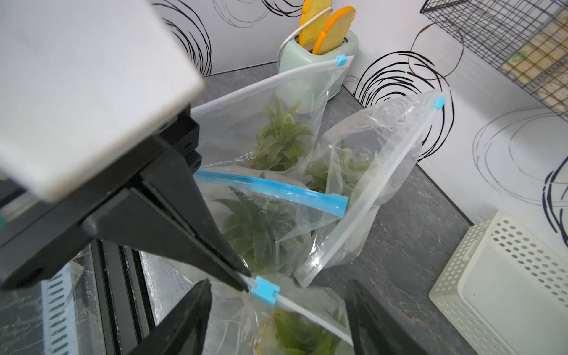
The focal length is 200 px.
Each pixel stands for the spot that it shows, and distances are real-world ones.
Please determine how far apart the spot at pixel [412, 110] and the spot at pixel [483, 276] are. The distance separating the spot at pixel [412, 110] and the spot at pixel [483, 276] is roughly 453 mm.
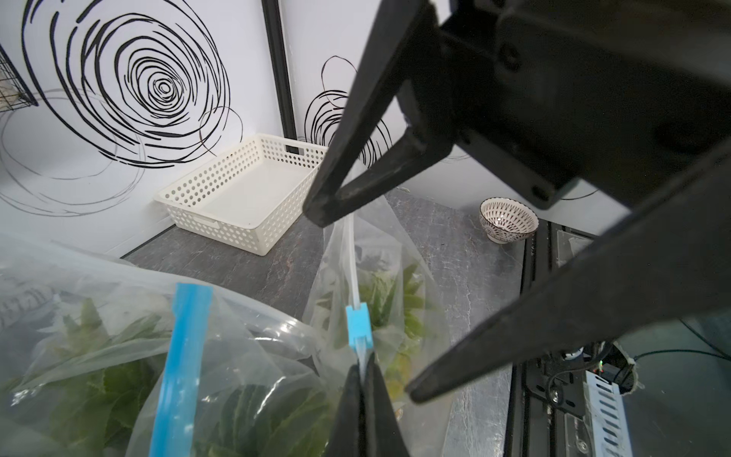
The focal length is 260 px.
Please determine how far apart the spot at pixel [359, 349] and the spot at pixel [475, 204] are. The distance separating the spot at pixel [359, 349] and the spot at pixel [475, 204] is roughly 665 mm.
